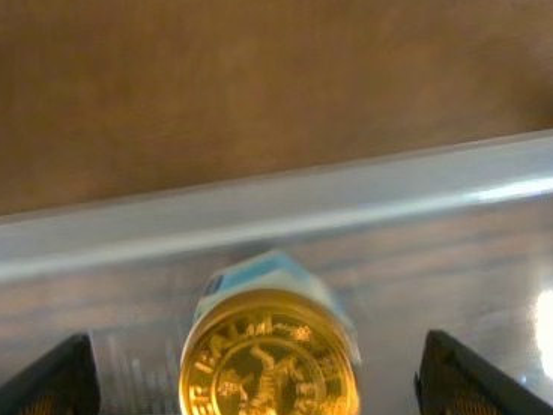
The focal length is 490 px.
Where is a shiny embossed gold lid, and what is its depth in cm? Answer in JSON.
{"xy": [266, 385], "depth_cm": 10.4}
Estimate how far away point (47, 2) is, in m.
0.151
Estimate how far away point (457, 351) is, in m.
0.082
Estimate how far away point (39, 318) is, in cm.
15.9
